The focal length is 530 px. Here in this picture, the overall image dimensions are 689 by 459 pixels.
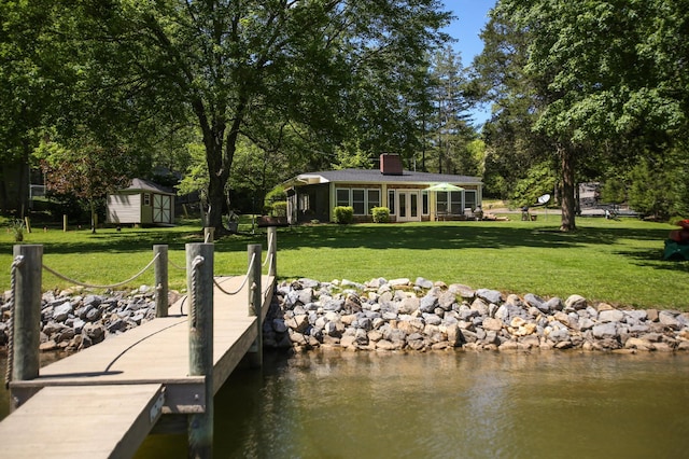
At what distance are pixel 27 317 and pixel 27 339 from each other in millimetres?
177

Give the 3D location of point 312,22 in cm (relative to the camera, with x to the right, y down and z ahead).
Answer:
(-103, -669, 1719)

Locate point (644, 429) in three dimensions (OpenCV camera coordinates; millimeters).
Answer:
(3107, 2070, 5516)

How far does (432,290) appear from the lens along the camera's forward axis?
1024cm

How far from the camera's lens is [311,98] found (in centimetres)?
1667

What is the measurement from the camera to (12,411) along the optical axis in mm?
3727

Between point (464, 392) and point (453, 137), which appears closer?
point (464, 392)

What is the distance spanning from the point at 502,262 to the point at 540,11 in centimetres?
632

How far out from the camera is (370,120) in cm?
1920

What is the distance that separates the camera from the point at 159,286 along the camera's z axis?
689cm

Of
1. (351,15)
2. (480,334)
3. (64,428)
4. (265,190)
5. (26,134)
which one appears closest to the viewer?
(64,428)

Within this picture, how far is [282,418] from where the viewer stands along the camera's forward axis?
5793 millimetres

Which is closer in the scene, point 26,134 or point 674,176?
point 26,134

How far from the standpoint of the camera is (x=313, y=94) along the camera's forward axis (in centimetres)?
1675

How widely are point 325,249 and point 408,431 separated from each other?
994 cm

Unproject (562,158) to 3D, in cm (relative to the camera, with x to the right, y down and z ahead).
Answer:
(961, -311, 2347)

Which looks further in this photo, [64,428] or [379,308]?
[379,308]

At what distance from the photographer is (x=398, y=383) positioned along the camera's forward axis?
704 centimetres

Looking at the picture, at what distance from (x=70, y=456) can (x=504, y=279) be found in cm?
952

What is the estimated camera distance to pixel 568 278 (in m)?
11.3

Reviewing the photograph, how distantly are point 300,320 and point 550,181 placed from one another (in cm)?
3190

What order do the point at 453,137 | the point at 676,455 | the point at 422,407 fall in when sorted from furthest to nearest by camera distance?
the point at 453,137 → the point at 422,407 → the point at 676,455

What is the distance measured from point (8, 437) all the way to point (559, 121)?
1249 centimetres
